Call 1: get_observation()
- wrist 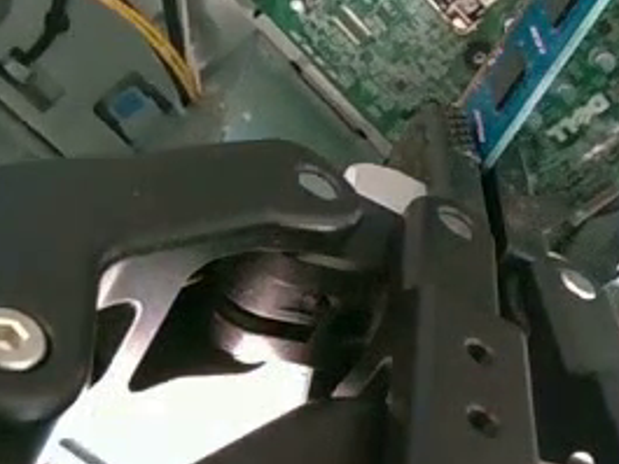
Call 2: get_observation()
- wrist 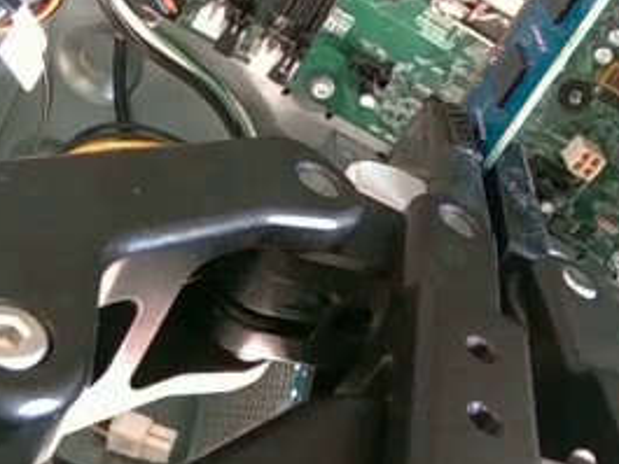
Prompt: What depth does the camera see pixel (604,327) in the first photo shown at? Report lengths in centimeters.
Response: 11.6

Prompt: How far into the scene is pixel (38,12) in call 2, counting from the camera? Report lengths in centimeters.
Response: 28.0

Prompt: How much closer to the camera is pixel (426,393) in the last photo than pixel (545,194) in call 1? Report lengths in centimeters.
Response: 29.5

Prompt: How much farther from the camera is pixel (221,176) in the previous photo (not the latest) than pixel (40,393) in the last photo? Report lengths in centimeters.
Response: 3.6

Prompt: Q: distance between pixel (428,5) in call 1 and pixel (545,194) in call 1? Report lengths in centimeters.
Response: 9.5

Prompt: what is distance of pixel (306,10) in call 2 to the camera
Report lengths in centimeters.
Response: 30.0

